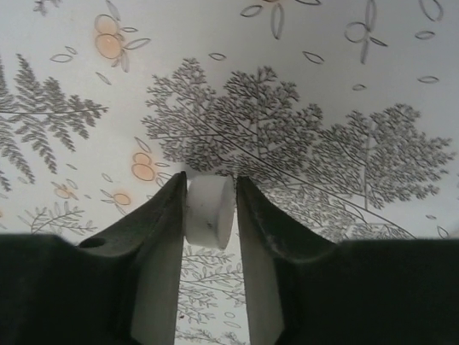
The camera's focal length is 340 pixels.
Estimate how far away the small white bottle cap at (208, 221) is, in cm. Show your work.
Real size ≈ 3.0 cm
Endpoints: (207, 247), (212, 175)
Size in the image = √((212 − 207)² + (247 − 175)²) = 72 px
Distance from the camera = focal length × real size ÷ size in the image = 340 × 3.0 ÷ 72 = 14.2 cm
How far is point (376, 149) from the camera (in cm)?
12.8
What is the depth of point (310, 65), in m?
0.115
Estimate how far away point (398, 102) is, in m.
0.116
